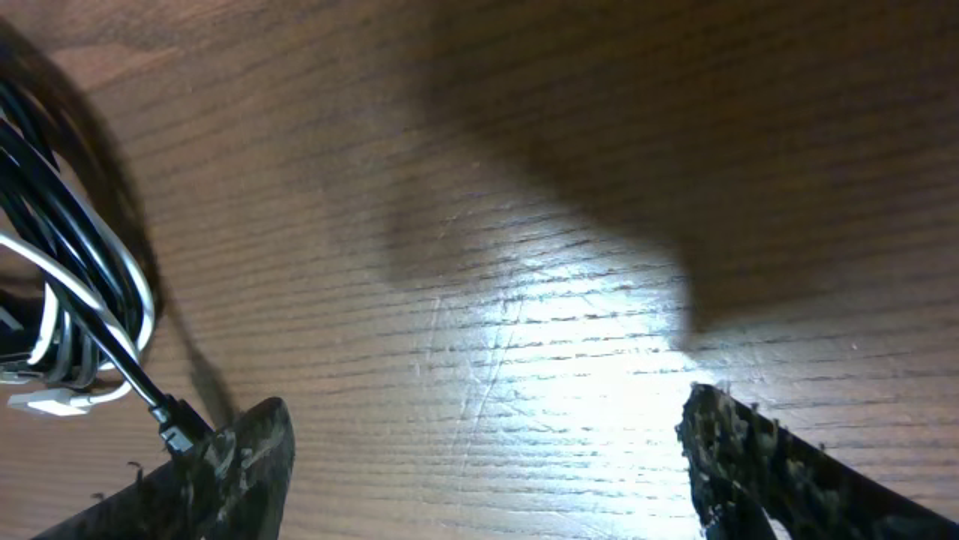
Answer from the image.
Question: how far forward must the claw go to be level with the plug at (48, 402)
Answer: 6.4 cm.

Question: The plug at (48, 402), left of the hand or right of it?
Answer: Left.

